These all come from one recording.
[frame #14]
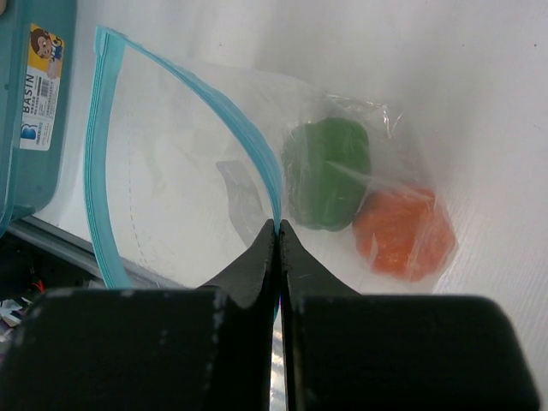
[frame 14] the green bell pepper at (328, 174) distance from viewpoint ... 0.32 m
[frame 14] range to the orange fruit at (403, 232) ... 0.30 m
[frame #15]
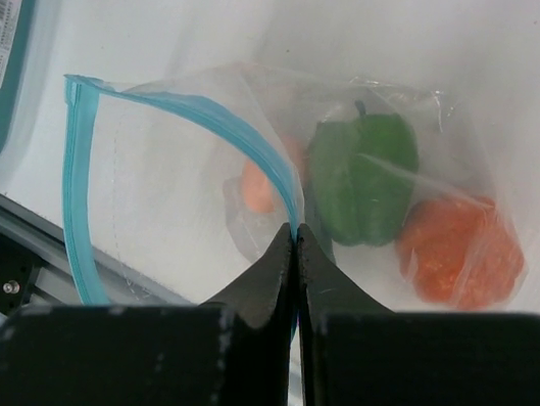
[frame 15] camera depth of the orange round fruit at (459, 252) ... 0.28 m
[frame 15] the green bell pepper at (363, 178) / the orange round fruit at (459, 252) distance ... 0.09 m
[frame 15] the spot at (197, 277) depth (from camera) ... 0.36 m
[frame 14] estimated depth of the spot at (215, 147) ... 0.36 m
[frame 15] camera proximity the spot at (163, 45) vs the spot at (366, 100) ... the spot at (366, 100)
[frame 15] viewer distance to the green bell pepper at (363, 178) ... 0.30 m
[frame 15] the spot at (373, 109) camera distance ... 0.31 m
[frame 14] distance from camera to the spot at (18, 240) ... 0.43 m
